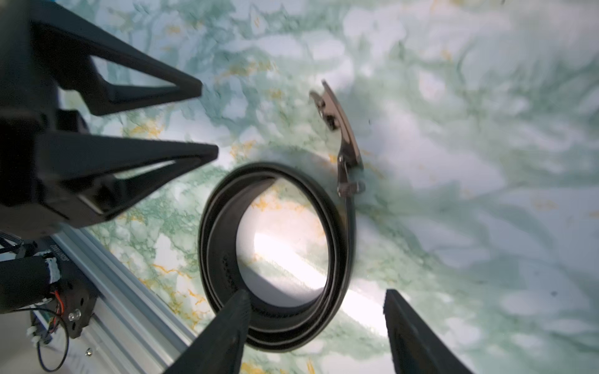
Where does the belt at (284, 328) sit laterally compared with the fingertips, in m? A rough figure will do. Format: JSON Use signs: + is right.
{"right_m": -0.02}
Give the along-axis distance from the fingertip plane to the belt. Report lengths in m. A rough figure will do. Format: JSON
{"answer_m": 0.04}
